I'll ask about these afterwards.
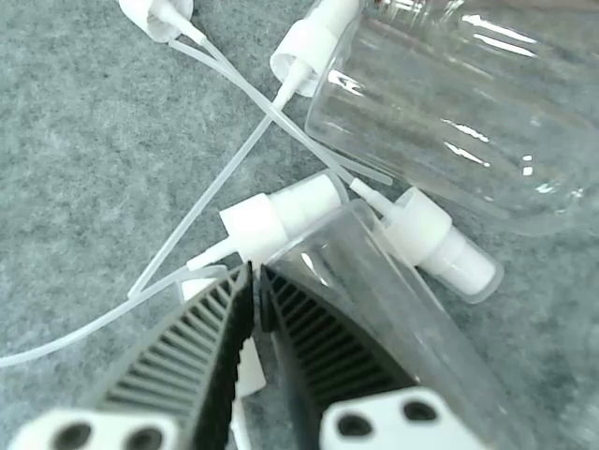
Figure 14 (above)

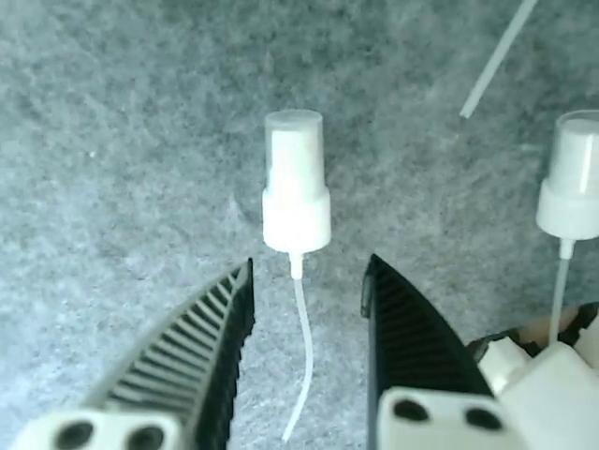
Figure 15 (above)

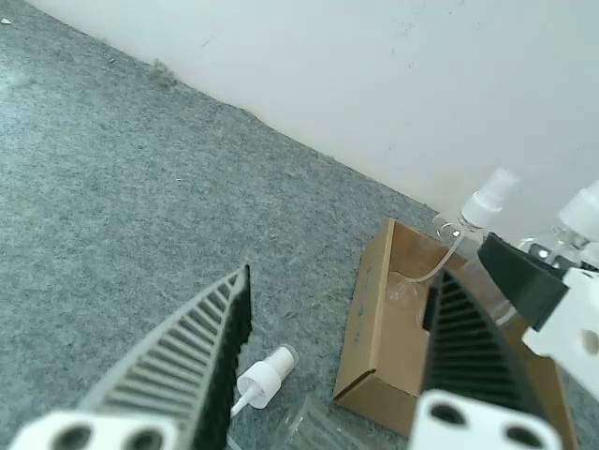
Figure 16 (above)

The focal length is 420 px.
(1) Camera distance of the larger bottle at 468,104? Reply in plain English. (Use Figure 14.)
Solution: The camera sees the larger bottle at 468,104 at a depth of 5.3 inches.
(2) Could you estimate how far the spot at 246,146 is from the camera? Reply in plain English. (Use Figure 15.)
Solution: From the lens, the spot at 246,146 is about 5.4 inches away.
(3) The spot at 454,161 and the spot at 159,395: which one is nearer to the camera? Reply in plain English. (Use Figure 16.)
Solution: Between the spot at 454,161 and the spot at 159,395, the lens is nearest to the spot at 159,395.
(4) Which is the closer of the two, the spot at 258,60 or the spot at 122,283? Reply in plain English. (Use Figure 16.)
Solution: Between the spot at 258,60 and the spot at 122,283, the lens is nearest to the spot at 122,283.
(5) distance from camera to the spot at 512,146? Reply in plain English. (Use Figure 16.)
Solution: The estimated depth of the spot at 512,146 from the camera is 20.1 inches.
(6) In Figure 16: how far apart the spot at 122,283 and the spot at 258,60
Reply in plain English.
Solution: Taking depth into account, the spot at 122,283 and the spot at 258,60 are 12.9 inches apart.
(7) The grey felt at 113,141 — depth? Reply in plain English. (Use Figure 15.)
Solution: The distance from the camera to the grey felt at 113,141 comes out to 5.1 inches.
